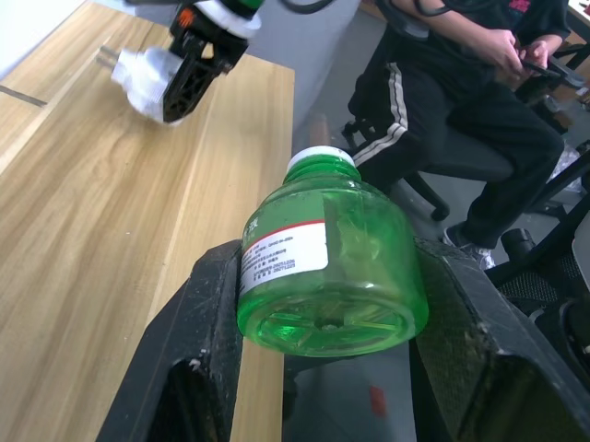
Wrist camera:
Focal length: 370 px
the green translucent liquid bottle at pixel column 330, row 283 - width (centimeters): 3.8
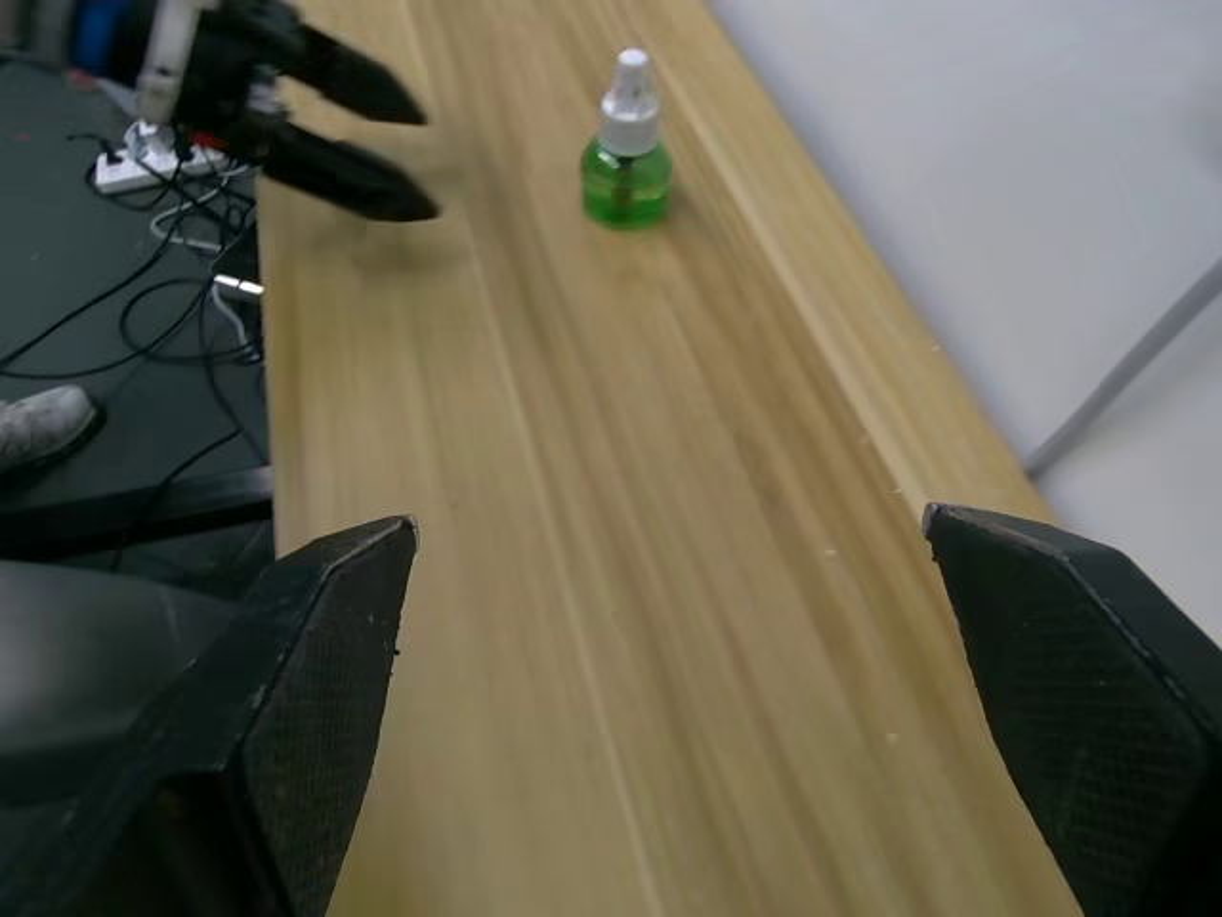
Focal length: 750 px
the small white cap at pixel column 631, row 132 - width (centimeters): 2.8
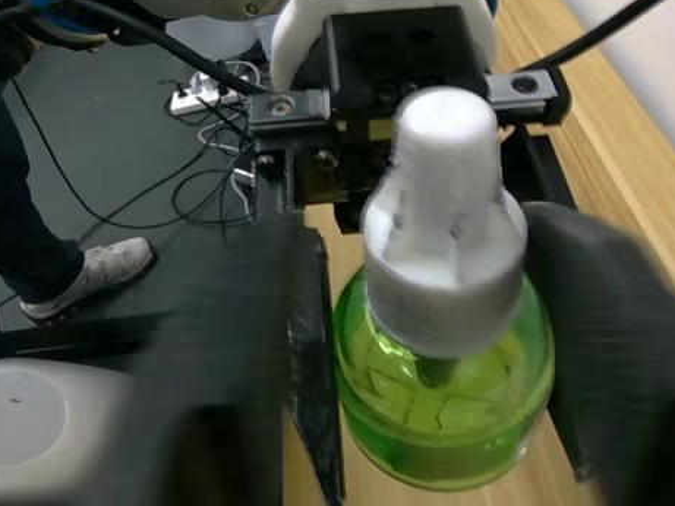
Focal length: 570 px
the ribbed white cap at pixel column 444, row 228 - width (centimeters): 2.4
